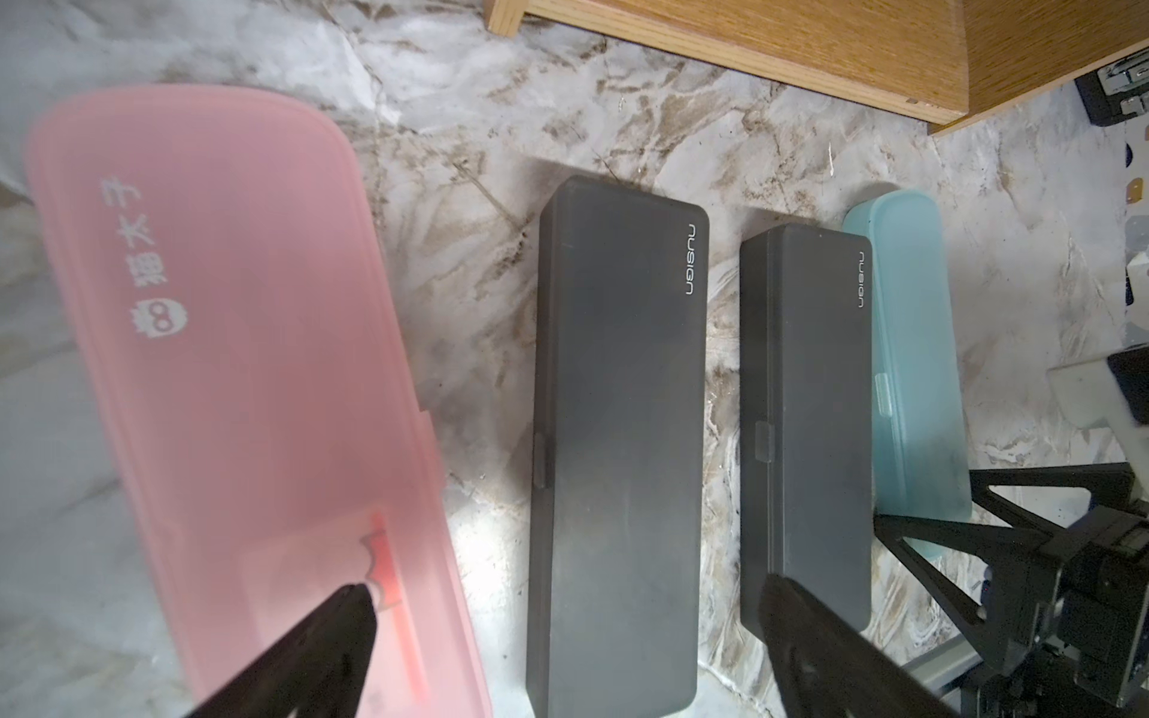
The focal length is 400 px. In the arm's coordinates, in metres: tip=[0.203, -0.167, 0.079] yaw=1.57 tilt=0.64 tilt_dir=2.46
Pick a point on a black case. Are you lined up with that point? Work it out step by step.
Black case: at (616, 447)
Where the gripper would land if it went straight down: (492, 513)
Offset right in the picture: about 0.040 m
Offset up in the picture: about 0.025 m
Picture right, in the arm's axes = (cos(yaw), sin(yaw)) = (cos(1.57), sin(1.57)) = (0.001, 1.000)
Picture up, in the arm's axes = (-sin(yaw), cos(yaw)) = (-1.000, 0.001)
Move = offset right * picture right + offset up * picture up = 0.040 * (0.001, 1.000) + 0.025 * (-1.000, 0.001) = (-0.025, 0.040) m
Goal = tip + move = (0.203, -0.167) + (-0.025, 0.040) = (0.178, -0.127) m
Length of the move = sqrt((-0.025)^2 + 0.040^2) = 0.047 m
Lined up (within 0.02 m)? 0.047 >= 0.02, so no
